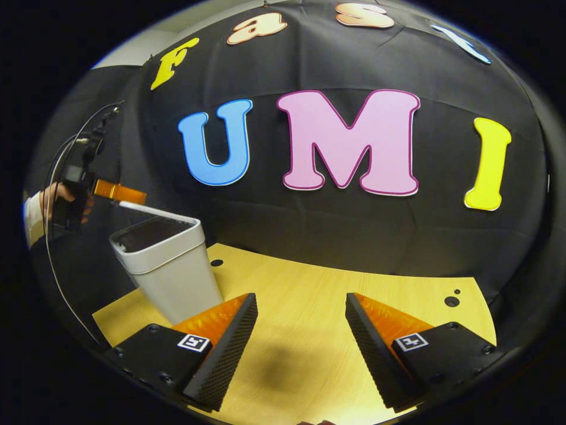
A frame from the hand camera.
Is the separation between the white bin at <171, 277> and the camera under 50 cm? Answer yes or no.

yes

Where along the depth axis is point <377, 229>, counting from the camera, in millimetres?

462

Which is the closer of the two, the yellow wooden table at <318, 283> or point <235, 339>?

point <235, 339>

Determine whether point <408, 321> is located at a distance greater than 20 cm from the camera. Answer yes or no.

no

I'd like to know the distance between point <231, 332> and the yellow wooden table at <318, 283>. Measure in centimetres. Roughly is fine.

50

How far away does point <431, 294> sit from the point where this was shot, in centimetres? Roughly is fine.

38

